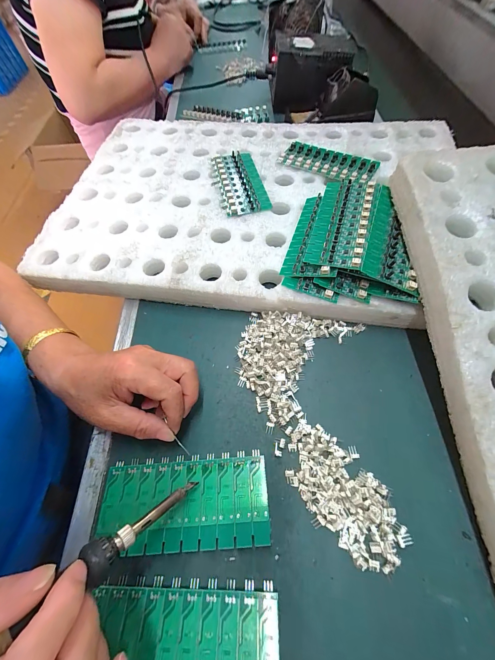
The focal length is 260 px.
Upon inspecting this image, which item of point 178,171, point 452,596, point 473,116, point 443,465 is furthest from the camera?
point 473,116

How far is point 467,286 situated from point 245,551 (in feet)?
0.936

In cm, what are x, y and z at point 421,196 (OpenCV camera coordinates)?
(17.0, -13.0, 25.5)

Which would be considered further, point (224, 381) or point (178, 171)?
point (178, 171)

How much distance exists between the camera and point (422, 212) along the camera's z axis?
0.249 metres

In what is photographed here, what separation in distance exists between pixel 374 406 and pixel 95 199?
45.2cm

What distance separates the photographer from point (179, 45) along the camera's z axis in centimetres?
63.8

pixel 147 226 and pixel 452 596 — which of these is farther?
pixel 147 226

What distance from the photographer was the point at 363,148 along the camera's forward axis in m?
0.407

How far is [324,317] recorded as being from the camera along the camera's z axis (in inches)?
11.69

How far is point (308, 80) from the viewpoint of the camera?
0.518m

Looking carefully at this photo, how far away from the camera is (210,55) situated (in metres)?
0.721

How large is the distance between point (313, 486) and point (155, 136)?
563mm

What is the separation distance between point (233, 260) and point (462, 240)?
225mm

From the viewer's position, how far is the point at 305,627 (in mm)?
187

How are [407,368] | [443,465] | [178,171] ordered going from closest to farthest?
[443,465]
[407,368]
[178,171]

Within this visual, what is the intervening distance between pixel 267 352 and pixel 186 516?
161 mm

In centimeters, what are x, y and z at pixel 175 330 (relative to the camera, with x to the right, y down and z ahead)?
(-8.6, 0.1, 31.3)

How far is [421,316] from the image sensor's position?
0.274m

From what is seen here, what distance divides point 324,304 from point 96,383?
0.228 meters

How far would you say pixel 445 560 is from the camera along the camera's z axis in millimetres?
201

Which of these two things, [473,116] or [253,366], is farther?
[473,116]

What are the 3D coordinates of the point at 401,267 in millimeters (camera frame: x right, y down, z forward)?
(158, -64, 269)
